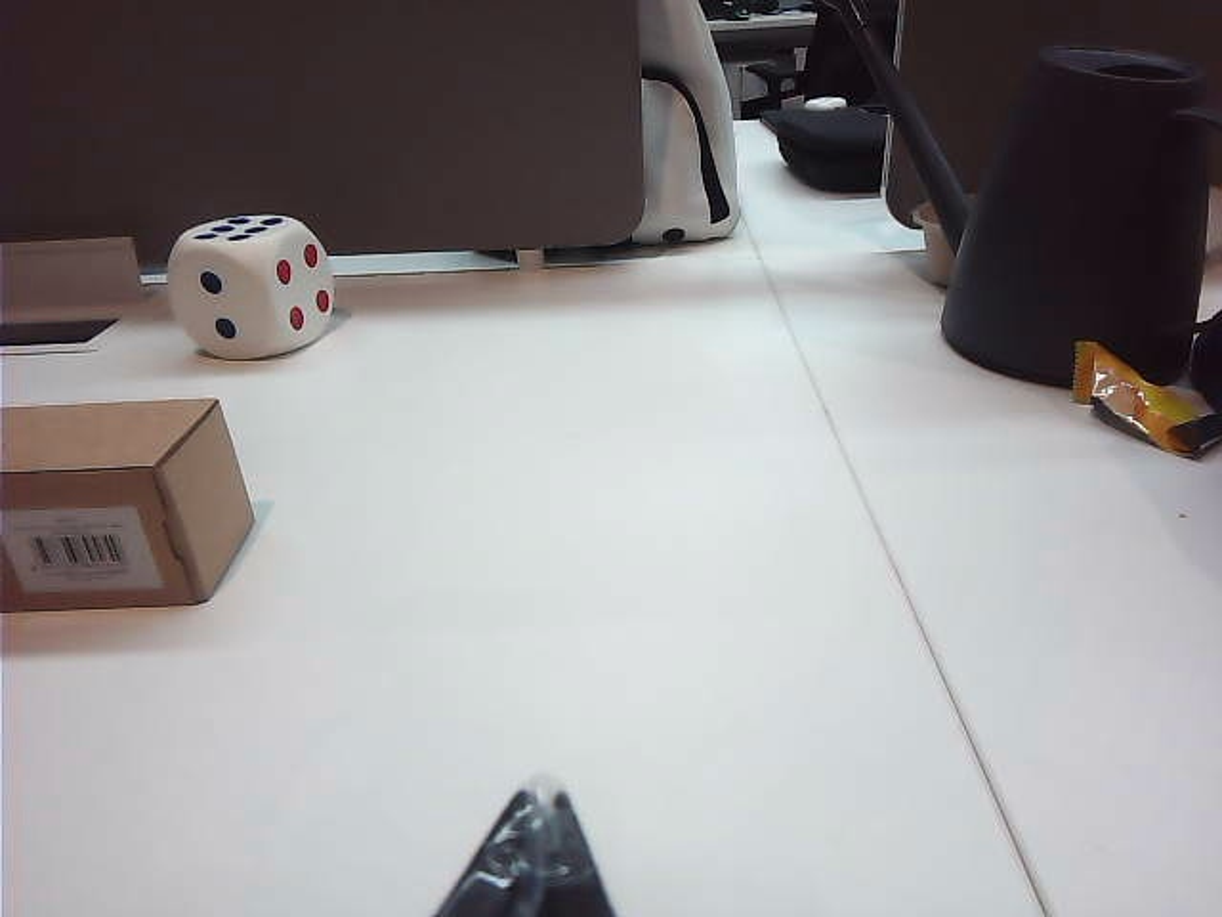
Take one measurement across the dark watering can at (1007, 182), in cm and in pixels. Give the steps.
Actual size ≈ 16.3 cm
Opposite edges: (975, 362), (1025, 82)
Apparent size = √((1025 − 975)² + (362 − 82)²) = 284 px
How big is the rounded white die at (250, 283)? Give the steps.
Actual size ≈ 10.3 cm
Opposite edges: (246, 217), (256, 360)
Apparent size = √((256 − 246)² + (360 − 217)²) = 143 px
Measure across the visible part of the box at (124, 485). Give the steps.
Actual size ≈ 9.0 cm
Opposite edges: (122, 402), (129, 607)
Apparent size = √((129 − 122)² + (607 − 402)²) = 205 px
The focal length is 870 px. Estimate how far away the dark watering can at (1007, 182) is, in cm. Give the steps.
Depth = focal length × actual size ÷ apparent size = 870 × 16.3 ÷ 284 = 49.9 cm
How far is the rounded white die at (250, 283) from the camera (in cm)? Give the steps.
Depth = focal length × actual size ÷ apparent size = 870 × 10.3 ÷ 143 = 62.7 cm
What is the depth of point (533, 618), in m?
0.354
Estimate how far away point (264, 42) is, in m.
0.663
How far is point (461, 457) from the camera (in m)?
0.475
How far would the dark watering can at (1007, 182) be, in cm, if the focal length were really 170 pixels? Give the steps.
Depth = focal length × actual size ÷ apparent size = 170 × 16.3 ÷ 284 = 9.8 cm
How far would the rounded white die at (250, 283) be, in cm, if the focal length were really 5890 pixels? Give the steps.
Depth = focal length × actual size ÷ apparent size = 5890 × 10.3 ÷ 143 = 424.2 cm
